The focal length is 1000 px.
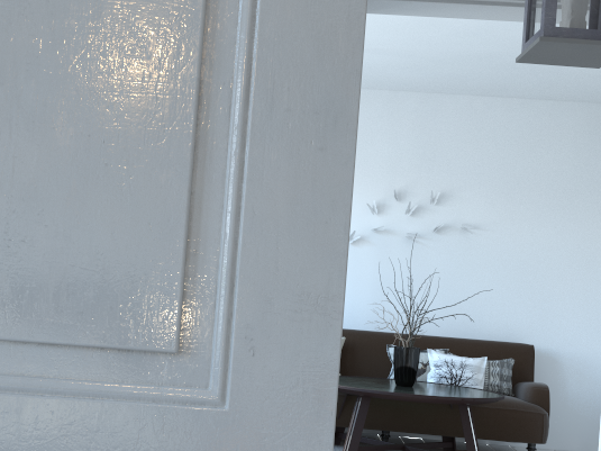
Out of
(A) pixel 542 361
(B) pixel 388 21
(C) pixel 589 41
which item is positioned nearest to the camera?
(C) pixel 589 41

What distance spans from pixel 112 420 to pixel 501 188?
7418mm

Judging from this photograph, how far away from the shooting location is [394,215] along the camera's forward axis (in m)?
8.23

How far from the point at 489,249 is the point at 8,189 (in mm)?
7368

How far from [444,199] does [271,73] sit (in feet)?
23.7

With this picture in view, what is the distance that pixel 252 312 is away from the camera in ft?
3.61

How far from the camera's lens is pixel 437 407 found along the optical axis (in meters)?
7.14

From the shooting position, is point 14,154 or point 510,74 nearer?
point 14,154

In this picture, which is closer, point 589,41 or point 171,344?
point 171,344

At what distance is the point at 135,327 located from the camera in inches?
42.6

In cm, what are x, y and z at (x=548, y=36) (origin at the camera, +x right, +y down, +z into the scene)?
(62, -47, 258)

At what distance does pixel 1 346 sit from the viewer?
3.50ft

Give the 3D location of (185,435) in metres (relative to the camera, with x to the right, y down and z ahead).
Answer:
(-0.13, 0.23, 1.08)

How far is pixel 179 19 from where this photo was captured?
111 centimetres

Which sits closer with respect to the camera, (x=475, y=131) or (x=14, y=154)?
(x=14, y=154)

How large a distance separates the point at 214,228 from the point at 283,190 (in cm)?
9

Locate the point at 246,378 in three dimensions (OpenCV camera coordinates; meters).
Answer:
(-0.06, 0.17, 1.10)

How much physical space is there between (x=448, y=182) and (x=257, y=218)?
23.8 feet

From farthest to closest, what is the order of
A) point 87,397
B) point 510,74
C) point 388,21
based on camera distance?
point 510,74
point 388,21
point 87,397

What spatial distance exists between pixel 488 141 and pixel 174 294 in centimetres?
741

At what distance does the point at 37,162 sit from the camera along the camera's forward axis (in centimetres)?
108

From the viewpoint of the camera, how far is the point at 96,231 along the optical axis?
108 centimetres

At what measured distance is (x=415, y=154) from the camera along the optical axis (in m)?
8.27
